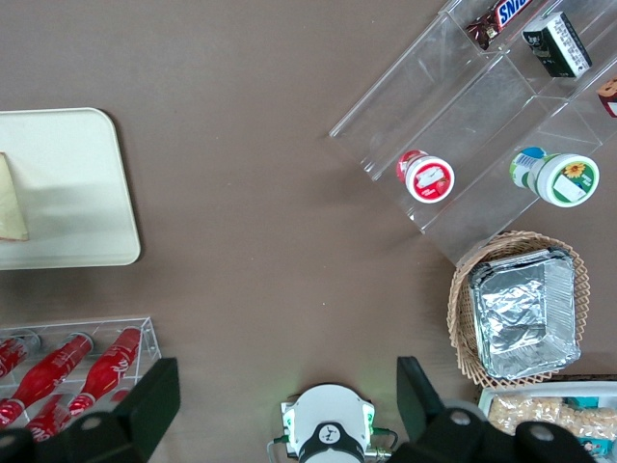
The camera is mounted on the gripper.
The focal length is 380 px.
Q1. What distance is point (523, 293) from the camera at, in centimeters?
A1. 59.7 centimeters

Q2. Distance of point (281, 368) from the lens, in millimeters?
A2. 735 millimeters

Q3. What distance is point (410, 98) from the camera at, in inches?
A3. 22.5 inches

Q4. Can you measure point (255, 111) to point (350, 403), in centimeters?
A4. 54.9 centimeters

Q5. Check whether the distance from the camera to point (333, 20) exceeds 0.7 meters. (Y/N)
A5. N

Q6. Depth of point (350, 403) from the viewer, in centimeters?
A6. 72.2 centimeters

